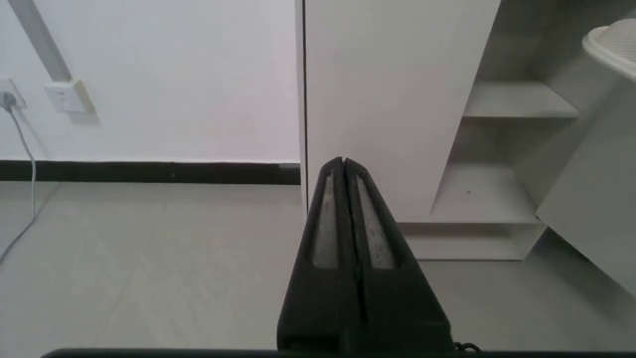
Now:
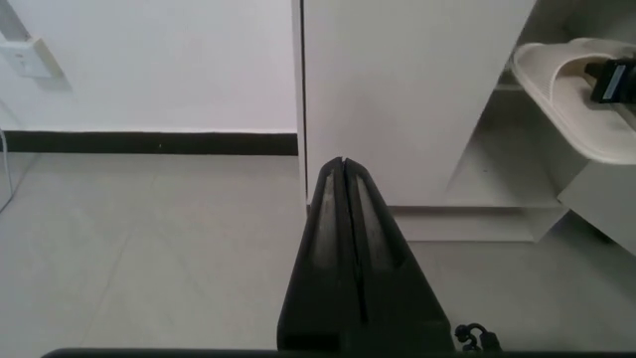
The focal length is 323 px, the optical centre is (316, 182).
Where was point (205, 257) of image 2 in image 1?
[212, 274]
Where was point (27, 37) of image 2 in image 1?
[69, 78]
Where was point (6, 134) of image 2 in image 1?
[36, 164]
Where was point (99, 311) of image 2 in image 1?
[111, 324]
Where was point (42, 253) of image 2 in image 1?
[59, 270]
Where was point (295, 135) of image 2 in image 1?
[297, 165]
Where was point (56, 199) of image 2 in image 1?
[74, 222]
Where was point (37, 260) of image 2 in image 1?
[54, 277]
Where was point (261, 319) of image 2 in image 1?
[265, 331]
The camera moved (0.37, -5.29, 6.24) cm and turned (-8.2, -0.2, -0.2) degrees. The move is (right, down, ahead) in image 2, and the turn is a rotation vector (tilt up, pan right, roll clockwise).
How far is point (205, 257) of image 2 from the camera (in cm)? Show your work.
Same point in image 1: (212, 274)
Lens distortion: small
Corrected for the turn = (212, 274) rotated by (8.2, 0.2, 0.2) degrees = (216, 225)
Disparity in y = 225 - 257 = -32 px
Pixels from centre = 225 - 182 = 43 px
Depth = (focal length · move down - pixels from centre · move ahead) / disparity = (323 · (-5.29) - 43 · 6.24) / (-32) = (-1708.67 - 268.32) / (-32) = -1976.99 / (-32) = 61.8 cm
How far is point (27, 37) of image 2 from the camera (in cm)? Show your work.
Same point in image 1: (69, 78)
Lens distortion: small
Corrected for the turn = (69, 78) rotated by (8.2, 0.2, 0.2) degrees = (57, 24)
Disparity in x = 57 - 27 = 30 px
Pixels from centre = 57 - 316 = -259 px
Depth = (focal length · move right - pixels from centre · move ahead) / disparity = (323 · 0.37 - (-259) · 6.24) / 30 = (119.51 - (-1616.16)) / 30 = 1735.67 / 30 = 57.9 cm
